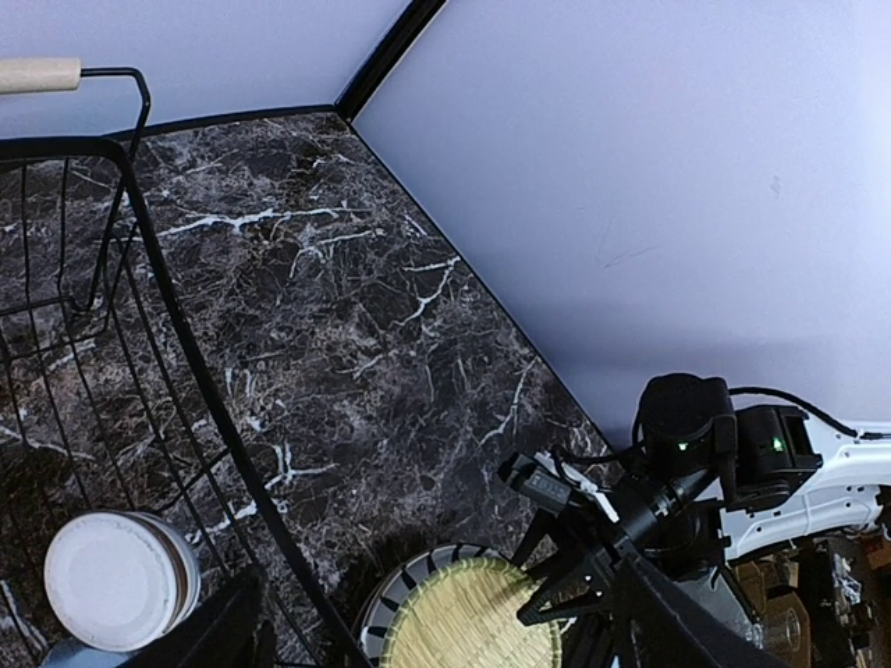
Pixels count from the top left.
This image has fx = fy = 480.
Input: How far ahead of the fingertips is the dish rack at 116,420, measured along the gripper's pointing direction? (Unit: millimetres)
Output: 173 millimetres
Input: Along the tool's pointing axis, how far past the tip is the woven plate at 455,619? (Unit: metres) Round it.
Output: 0.15 metres
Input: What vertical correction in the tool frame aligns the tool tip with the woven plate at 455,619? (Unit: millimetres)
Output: 254 millimetres down
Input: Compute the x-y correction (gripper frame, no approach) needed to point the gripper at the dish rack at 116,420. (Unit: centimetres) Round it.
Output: 23 centimetres to the left; 8 centimetres down
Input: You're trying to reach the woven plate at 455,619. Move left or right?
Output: right
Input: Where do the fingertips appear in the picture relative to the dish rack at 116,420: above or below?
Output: below
